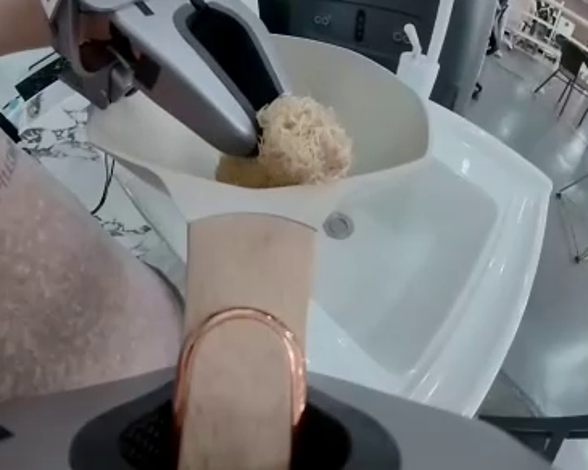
Measured in 3D, the distance from the small bottle located at 416,63 to the spot at pixel 408,332 is 13.7 inches.
The camera's distance to the small bottle located at 416,63 comes out to 11.7 inches.
Comparing how far the spot at pixel 377,333 and the spot at pixel 422,200 are from the camera, the farther is the spot at pixel 422,200.
From the lens, the spot at pixel 408,332 is about 8.9 inches away.
The estimated depth of the spot at pixel 472,219 from the camera is 11.9 inches.
